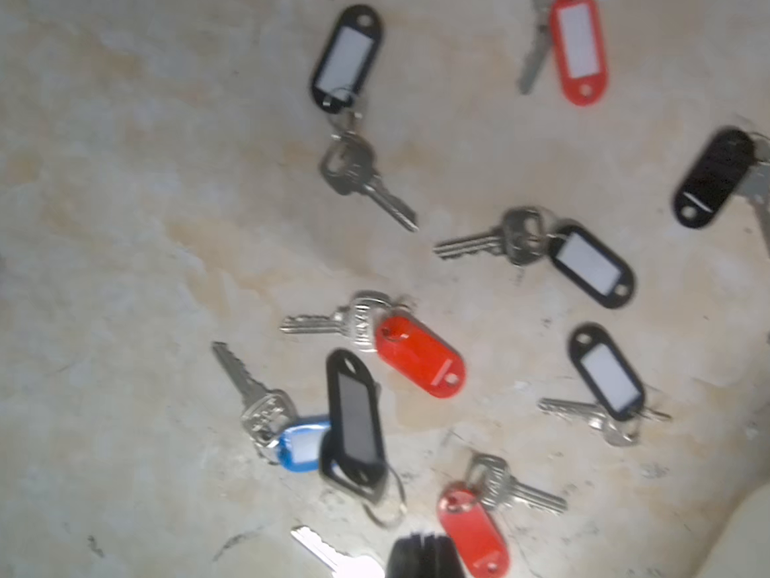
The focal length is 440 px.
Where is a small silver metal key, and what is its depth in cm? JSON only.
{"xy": [488, 477], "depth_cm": 21.7}
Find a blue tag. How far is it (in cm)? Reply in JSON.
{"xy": [303, 435], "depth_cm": 21.3}
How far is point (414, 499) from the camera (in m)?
0.22
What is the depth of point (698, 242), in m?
0.22
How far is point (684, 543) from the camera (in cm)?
22.4
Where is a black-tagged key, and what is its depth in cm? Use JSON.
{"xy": [603, 366], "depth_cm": 21.6}
